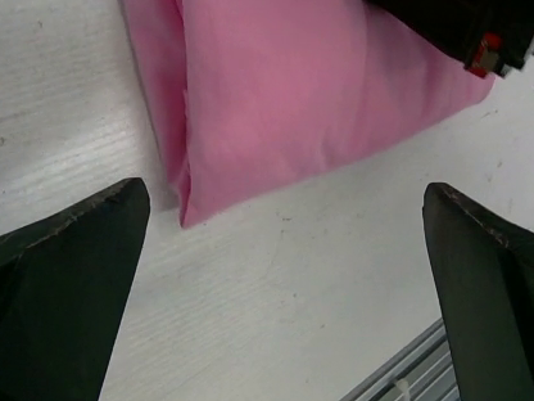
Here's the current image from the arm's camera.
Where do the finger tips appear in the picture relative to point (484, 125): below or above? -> The finger tips appear below point (484, 125) in the picture.
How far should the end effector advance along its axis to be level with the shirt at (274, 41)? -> The shirt at (274, 41) is 10 cm ahead.
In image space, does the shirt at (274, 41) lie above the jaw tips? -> Yes.
